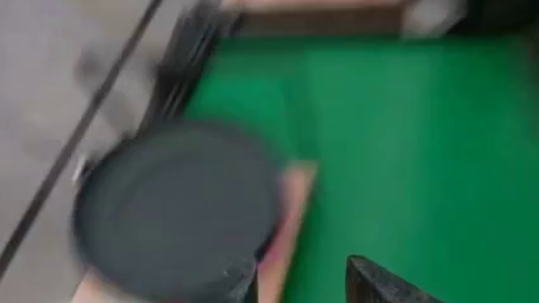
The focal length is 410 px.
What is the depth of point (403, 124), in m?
0.450
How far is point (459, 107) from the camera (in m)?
0.443
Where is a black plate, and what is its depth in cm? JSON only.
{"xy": [178, 200], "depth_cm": 37.1}
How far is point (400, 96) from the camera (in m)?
0.470
